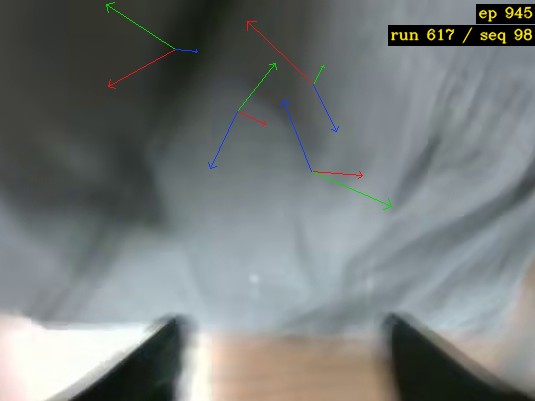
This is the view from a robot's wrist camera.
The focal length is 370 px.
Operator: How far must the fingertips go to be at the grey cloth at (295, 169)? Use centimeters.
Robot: 11.1 centimeters
